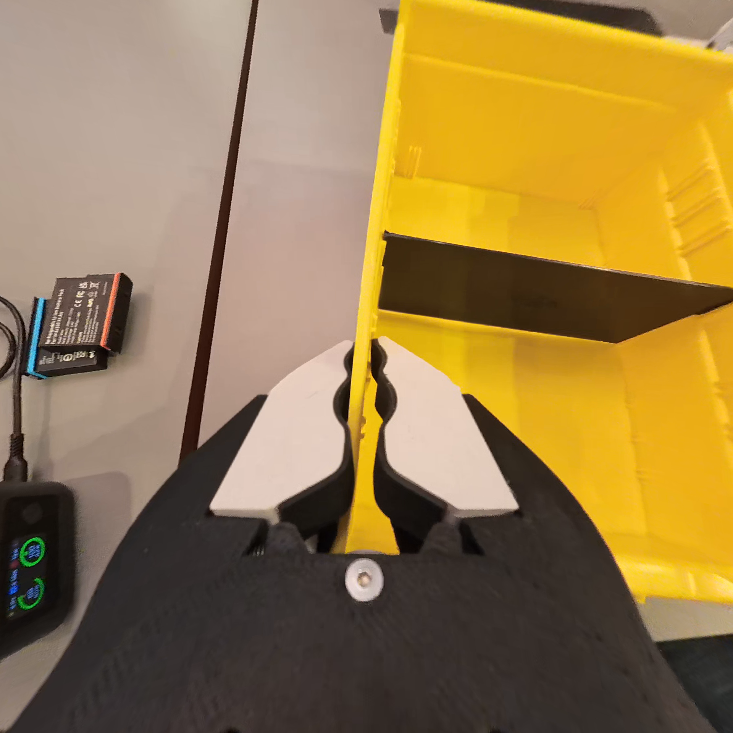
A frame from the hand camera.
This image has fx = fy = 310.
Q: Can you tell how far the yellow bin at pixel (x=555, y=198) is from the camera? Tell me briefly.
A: Looks like 0.255m.
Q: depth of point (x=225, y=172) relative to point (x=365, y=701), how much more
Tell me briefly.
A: Just about 0.239m.
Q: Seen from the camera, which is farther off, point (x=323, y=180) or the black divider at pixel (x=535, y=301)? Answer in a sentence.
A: That would be point (x=323, y=180).
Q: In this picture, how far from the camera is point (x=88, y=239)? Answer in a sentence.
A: I'd say 0.240m.
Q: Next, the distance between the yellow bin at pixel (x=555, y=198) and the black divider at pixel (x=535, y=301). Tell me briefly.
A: Roughly 0.138m in a straight line.
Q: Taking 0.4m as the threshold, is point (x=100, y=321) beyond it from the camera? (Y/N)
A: N.
